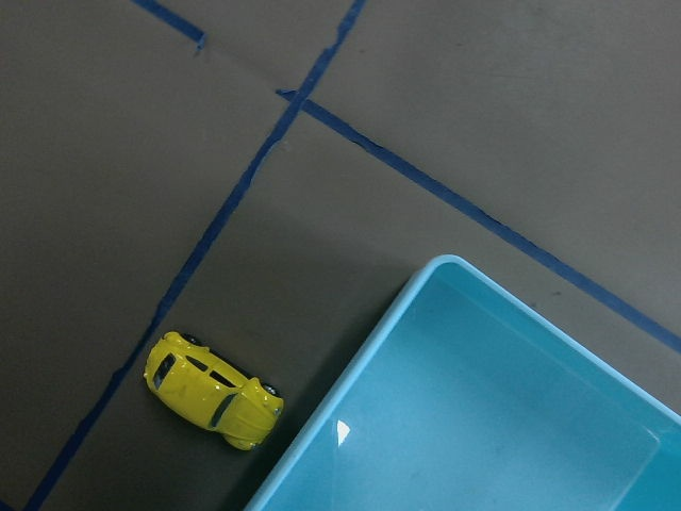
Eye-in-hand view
How far is the spot at (134,79) from me, looking through this camera?
A) 0.68 m
B) 0.39 m
B
How far from the camera would you say the spot at (627,305) is?
A) 1.18 m
B) 0.37 m
C) 0.67 m
B
the depth at the spot at (551,219)?
A) 0.58 m
B) 0.38 m
B
